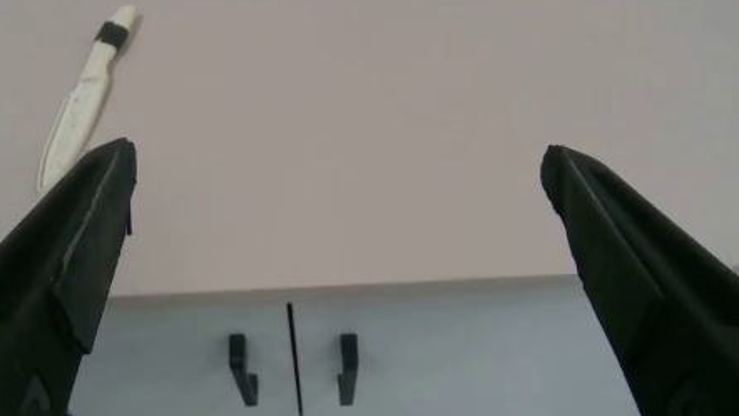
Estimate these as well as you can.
Seen from the camera, which is farther off, point 495,371 or the knife at 87,99?
Options: point 495,371 | the knife at 87,99
point 495,371
What's the camera depth reading for point 323,376?
Options: 27 cm | 48 cm
48 cm
From the camera, how far is the cabinet handles at 243,371?
Options: 25 cm | 41 cm | 66 cm | 107 cm
41 cm
How far off is point 380,156 from whoever took this picture?
Options: 179 cm | 386 cm | 39 cm | 83 cm
39 cm
